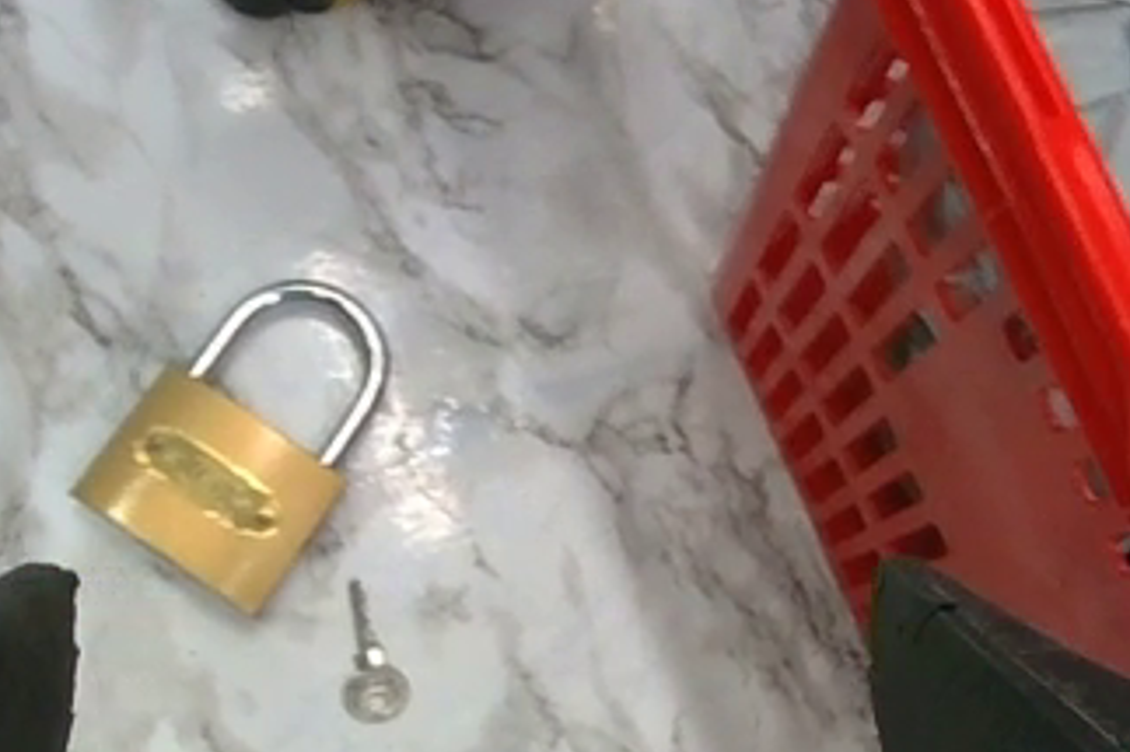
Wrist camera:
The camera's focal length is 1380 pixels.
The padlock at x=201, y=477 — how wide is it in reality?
6.1 cm.
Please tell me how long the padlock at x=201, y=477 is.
10.2 cm.
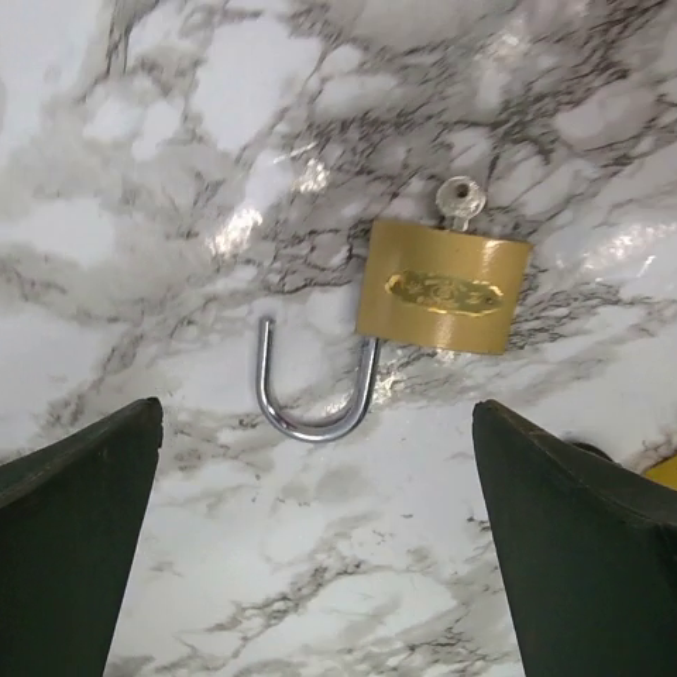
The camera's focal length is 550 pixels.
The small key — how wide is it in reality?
1.8 cm.
